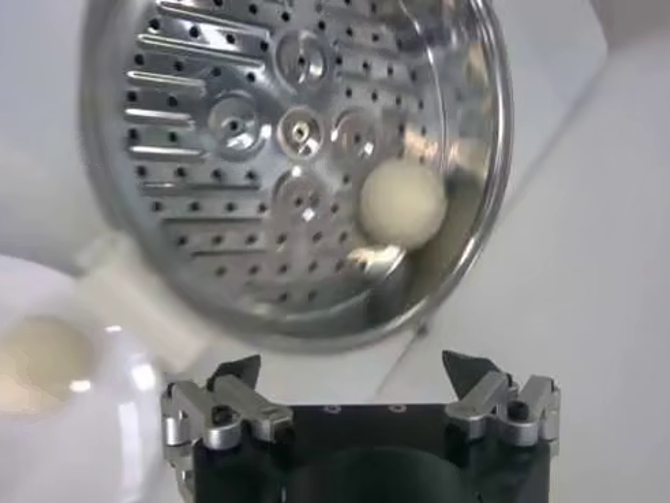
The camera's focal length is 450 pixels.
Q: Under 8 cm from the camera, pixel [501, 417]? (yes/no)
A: No
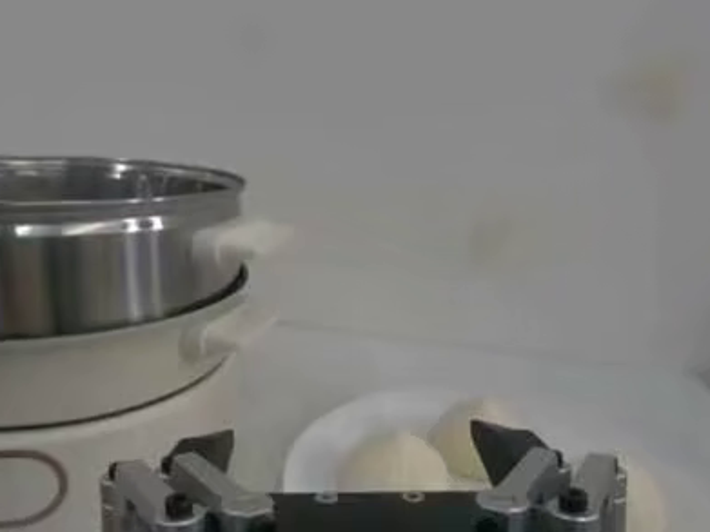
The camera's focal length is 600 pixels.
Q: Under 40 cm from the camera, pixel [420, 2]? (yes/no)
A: No
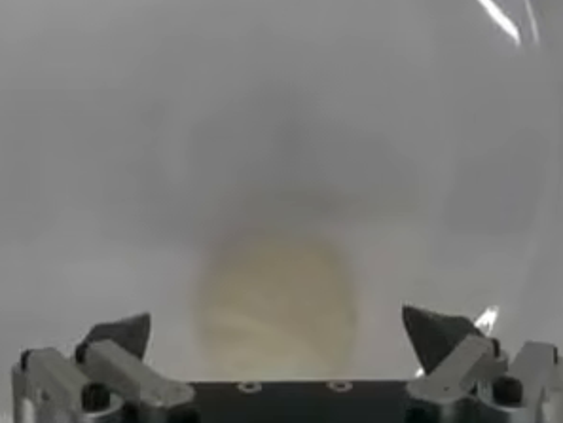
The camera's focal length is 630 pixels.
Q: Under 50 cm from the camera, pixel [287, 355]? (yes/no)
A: Yes
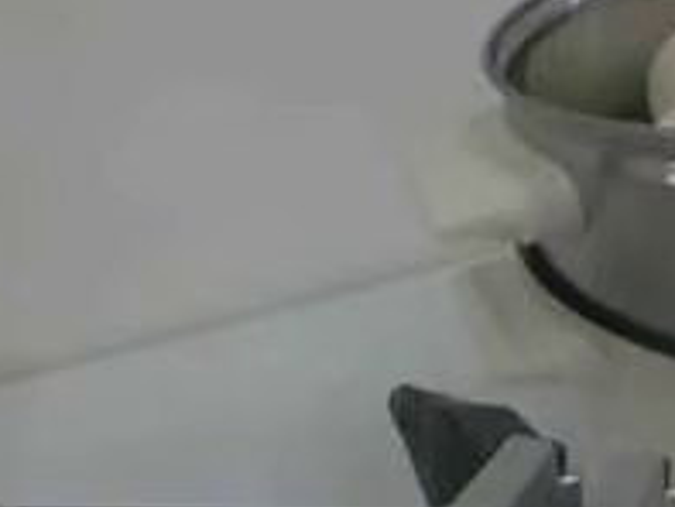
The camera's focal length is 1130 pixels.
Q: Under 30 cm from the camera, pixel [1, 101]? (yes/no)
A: No
